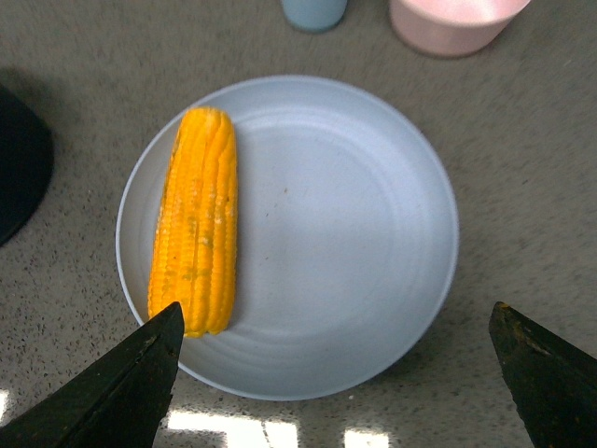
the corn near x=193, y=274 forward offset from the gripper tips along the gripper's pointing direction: 9.5cm
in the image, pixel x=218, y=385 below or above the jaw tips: below
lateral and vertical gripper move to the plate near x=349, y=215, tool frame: 2.8cm to the right, 5.6cm down
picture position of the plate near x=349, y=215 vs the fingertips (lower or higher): higher
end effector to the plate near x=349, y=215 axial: 16.1cm
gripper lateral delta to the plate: 2.8cm to the right
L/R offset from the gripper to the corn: 6.9cm to the left
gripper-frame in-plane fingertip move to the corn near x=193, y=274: 6.9cm to the left, 6.0cm down
